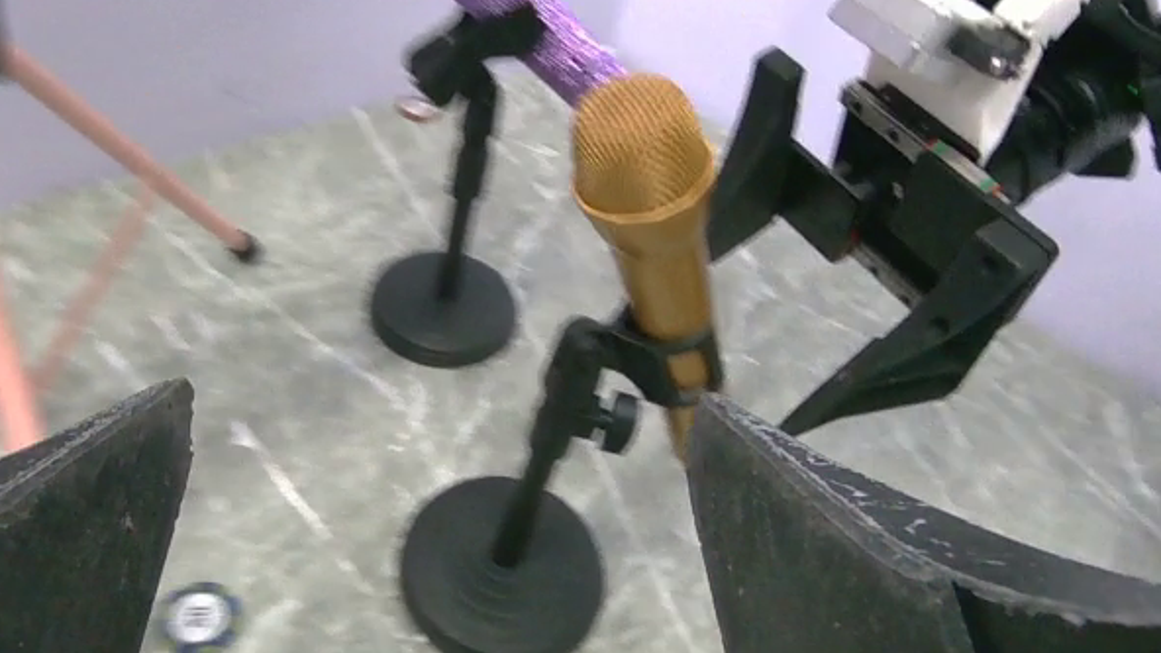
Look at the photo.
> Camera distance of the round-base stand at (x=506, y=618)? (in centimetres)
approx. 43.5 centimetres
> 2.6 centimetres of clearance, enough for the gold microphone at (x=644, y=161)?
nope
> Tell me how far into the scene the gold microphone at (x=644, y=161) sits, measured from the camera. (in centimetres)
approx. 27.6 centimetres
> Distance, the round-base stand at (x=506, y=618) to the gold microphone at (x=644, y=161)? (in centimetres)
approx. 26.5 centimetres
